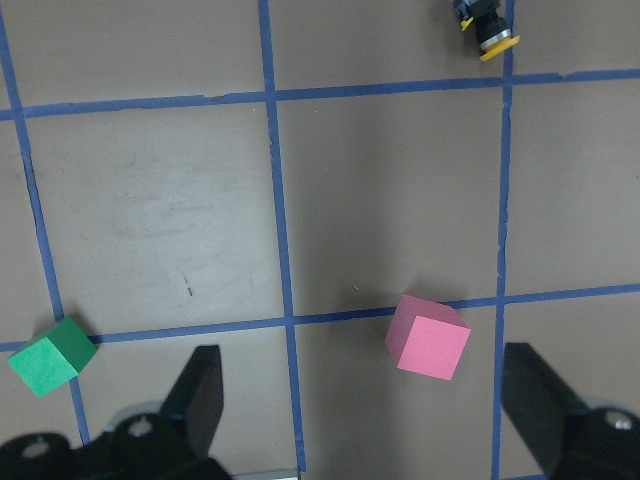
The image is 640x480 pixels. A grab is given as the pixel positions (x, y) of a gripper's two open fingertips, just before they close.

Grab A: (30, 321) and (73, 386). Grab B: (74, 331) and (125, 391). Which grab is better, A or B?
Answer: A

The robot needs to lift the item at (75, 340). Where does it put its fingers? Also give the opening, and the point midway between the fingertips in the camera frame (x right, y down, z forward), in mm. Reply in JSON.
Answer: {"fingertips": [[32, 320], [81, 381]], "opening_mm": 80, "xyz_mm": [-277, 116, 477]}

